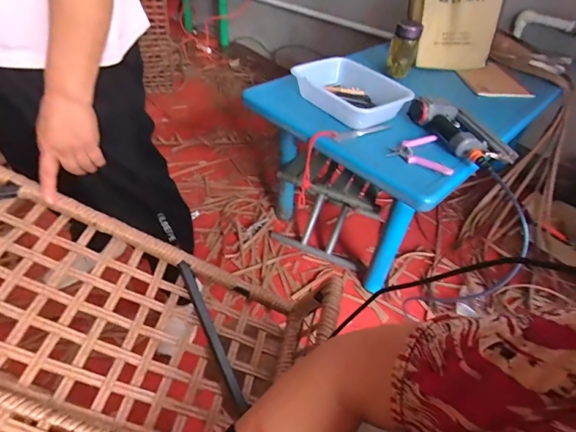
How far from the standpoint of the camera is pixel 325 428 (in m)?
0.323

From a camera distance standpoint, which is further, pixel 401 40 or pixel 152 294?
pixel 401 40

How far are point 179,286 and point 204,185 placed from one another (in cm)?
106.9

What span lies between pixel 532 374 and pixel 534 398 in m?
0.012

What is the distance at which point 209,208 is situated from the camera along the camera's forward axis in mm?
1442

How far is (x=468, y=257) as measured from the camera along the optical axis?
4.919 ft

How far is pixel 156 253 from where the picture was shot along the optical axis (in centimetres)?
52.9

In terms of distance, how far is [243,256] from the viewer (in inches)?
49.72

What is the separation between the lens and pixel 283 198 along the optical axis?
1405mm

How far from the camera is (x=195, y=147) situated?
5.781 ft

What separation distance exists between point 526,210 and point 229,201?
1339 millimetres

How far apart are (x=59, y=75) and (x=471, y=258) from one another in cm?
152.3

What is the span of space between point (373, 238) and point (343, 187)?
1.092ft

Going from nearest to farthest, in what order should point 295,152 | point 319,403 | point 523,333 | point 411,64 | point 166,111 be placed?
1. point 523,333
2. point 319,403
3. point 295,152
4. point 411,64
5. point 166,111

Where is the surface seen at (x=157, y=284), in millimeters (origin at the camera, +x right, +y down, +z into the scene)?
(-189, 99, 519)

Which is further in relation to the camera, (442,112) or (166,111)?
(166,111)

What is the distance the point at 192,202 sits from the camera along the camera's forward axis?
146.1cm

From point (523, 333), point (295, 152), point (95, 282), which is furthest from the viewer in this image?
point (295, 152)

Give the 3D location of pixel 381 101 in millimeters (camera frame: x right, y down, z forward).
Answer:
(311, -380, 1195)

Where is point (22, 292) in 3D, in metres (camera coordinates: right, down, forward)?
(-0.327, 0.094, 0.442)

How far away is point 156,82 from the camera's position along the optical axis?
2.077 m

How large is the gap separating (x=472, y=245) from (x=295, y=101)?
1.013 m

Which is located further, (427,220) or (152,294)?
(427,220)
